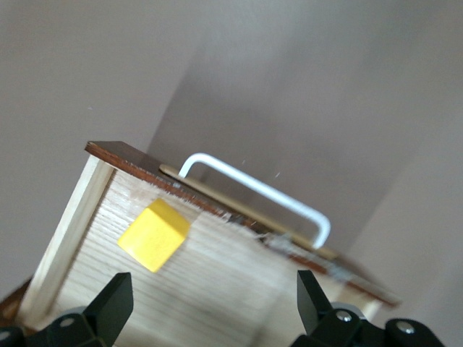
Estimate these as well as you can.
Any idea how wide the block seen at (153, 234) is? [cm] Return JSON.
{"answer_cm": 6.4}
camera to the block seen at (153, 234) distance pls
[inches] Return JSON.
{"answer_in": 10.8}
